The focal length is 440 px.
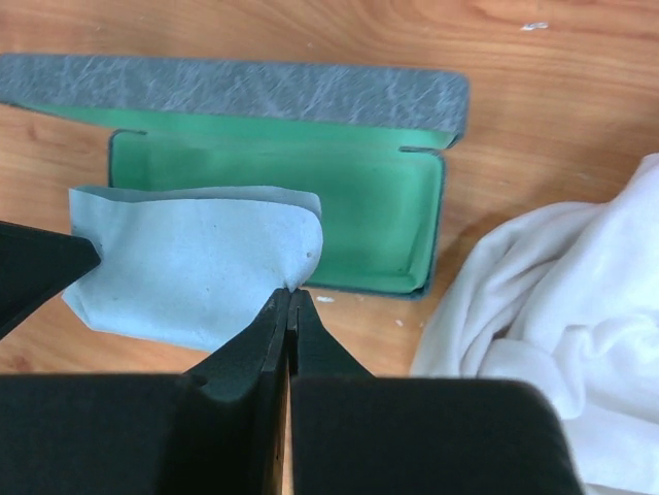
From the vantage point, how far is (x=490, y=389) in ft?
0.110

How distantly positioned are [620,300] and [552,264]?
0.025 metres

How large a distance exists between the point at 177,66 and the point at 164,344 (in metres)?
0.163

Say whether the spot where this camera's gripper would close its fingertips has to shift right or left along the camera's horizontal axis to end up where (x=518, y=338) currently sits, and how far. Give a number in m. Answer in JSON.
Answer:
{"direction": "right", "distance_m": 0.082}

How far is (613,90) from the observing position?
18.7 centimetres

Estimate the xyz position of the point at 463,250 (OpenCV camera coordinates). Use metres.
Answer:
(0.062, 0.001, 0.208)

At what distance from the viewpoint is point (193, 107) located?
5.23 inches

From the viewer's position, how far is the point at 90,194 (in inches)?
7.07

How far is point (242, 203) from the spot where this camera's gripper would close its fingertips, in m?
0.038

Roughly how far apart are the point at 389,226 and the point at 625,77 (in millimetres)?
114

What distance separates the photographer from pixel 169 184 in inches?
8.80

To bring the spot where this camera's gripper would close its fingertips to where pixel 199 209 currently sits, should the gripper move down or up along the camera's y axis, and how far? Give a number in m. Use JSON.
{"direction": "up", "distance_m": 0.032}

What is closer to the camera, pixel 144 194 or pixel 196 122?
pixel 196 122

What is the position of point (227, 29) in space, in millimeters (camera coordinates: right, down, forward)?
(-50, -105, 210)

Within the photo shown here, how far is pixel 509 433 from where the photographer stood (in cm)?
3.1

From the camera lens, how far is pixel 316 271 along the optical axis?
218 mm

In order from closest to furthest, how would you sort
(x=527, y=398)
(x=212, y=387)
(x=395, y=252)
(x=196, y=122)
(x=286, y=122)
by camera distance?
(x=527, y=398)
(x=212, y=387)
(x=286, y=122)
(x=196, y=122)
(x=395, y=252)

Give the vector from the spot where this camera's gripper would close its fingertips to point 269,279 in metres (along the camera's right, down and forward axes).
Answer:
(-0.008, -0.007, 0.004)

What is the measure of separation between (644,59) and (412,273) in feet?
0.420

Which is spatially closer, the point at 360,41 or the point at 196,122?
the point at 196,122

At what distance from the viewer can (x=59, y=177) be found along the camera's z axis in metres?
0.239

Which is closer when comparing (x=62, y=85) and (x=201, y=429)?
(x=201, y=429)

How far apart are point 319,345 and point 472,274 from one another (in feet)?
0.349

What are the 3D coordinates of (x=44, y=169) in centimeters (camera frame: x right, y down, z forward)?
(-16.0, -4.4, 23.9)

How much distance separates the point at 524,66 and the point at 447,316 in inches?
4.39

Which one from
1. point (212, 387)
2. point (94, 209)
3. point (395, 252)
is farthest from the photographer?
point (395, 252)

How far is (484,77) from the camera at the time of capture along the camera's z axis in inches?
7.67
